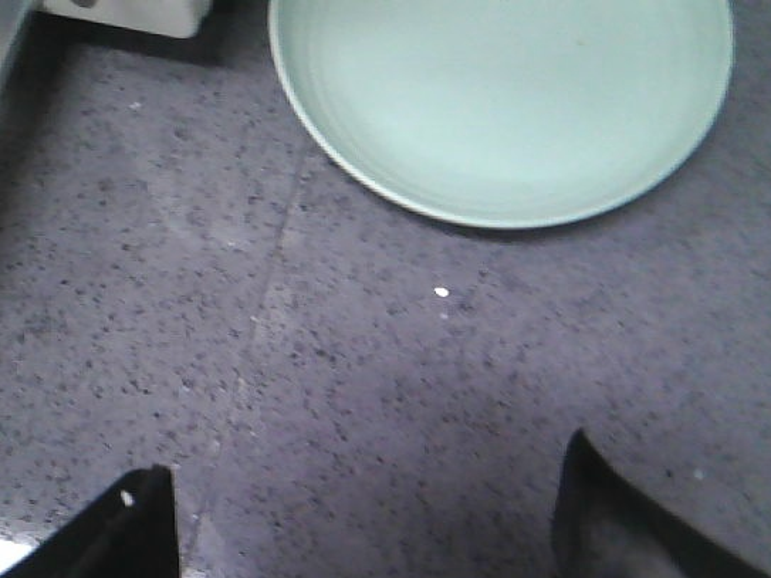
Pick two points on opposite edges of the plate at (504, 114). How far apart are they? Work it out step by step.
True span ≈ 17.1 cm
Edges: (297, 114), (716, 114)
Apparent span = 716 - 297 = 419 px
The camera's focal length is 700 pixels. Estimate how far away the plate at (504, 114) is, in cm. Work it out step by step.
Distance from the camera = focal length · true span / apparent span = 700 · 17.1 / 419 = 28.6 cm
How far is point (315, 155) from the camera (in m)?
0.311
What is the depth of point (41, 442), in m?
0.272
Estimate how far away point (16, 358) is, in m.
0.281
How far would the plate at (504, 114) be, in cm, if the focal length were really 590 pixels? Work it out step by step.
Distance from the camera = focal length · true span / apparent span = 590 · 17.1 / 419 = 24.1 cm
